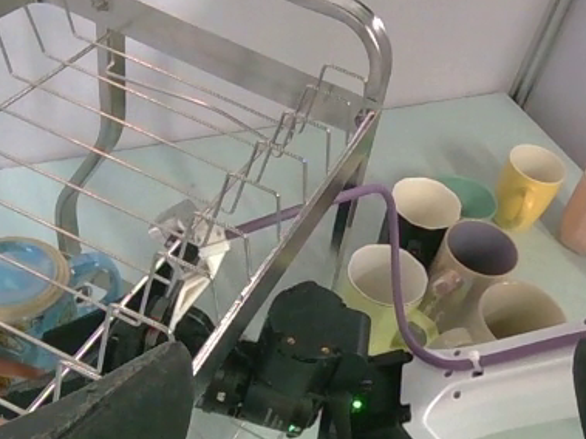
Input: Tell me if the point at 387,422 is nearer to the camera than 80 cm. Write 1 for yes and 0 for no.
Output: 1
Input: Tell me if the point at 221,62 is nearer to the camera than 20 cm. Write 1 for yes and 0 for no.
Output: 0
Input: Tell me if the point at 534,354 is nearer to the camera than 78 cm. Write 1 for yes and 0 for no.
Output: 1
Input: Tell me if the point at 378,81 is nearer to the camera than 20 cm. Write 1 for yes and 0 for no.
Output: 0
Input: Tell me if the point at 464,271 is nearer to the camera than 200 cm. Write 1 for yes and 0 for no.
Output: 1
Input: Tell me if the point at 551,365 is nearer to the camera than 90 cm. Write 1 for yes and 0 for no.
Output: 1
